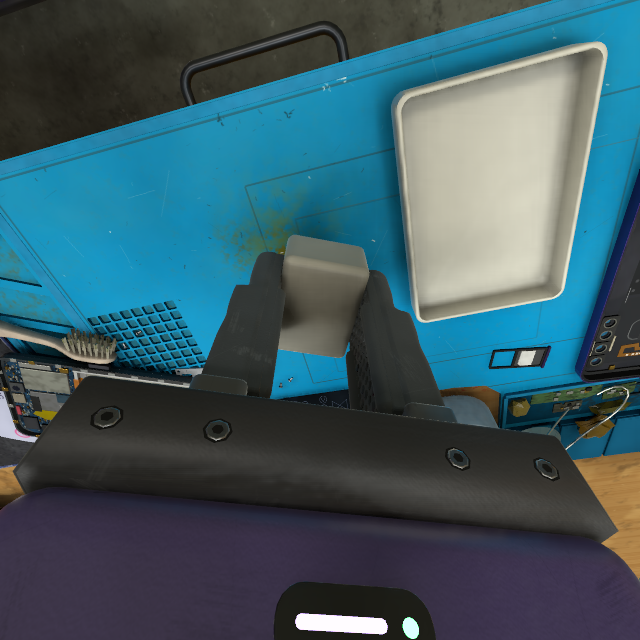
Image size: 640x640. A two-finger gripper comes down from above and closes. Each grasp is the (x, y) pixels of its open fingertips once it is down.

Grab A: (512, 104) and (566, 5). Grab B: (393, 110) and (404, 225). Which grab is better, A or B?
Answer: A

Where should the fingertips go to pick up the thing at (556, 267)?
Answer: [[354, 247], [459, 181]]

